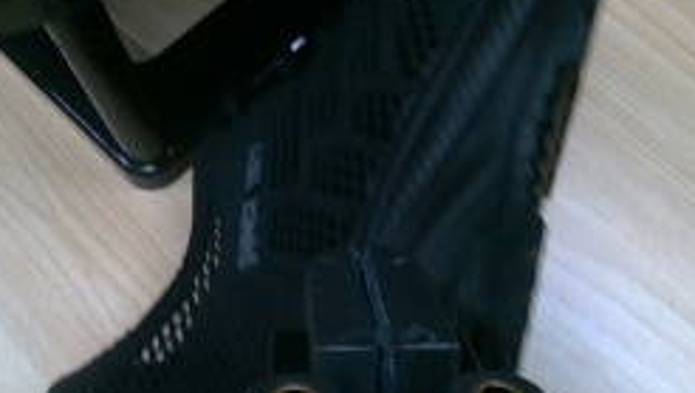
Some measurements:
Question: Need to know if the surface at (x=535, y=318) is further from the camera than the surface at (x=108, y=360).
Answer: Yes

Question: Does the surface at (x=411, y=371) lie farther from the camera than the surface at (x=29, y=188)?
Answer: No

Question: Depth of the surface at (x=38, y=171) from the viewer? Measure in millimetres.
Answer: ~226 mm

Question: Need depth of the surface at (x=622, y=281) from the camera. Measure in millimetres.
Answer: ~218 mm

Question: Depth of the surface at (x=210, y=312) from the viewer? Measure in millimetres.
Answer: ~160 mm

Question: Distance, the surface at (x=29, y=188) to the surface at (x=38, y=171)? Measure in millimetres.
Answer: ~7 mm

